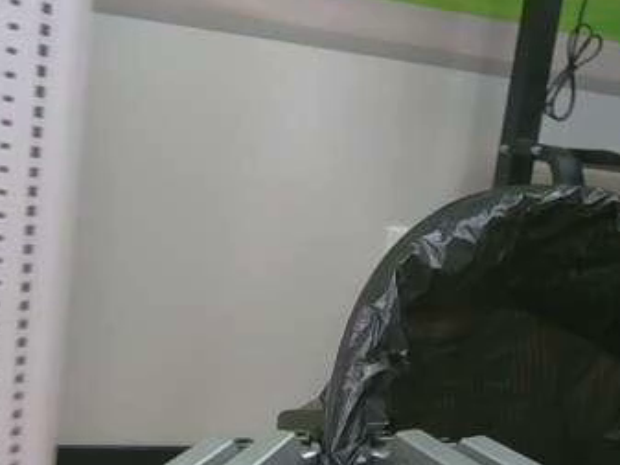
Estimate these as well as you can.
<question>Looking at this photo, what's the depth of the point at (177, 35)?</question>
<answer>roughly 102.7 cm</answer>
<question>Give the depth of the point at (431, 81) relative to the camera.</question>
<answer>roughly 114.6 cm</answer>
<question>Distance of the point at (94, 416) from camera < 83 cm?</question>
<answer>nope</answer>
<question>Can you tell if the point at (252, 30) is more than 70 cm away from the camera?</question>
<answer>yep</answer>
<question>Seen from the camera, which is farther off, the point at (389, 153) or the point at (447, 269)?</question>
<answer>the point at (389, 153)</answer>
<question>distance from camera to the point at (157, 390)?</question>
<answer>roughly 109.9 cm</answer>
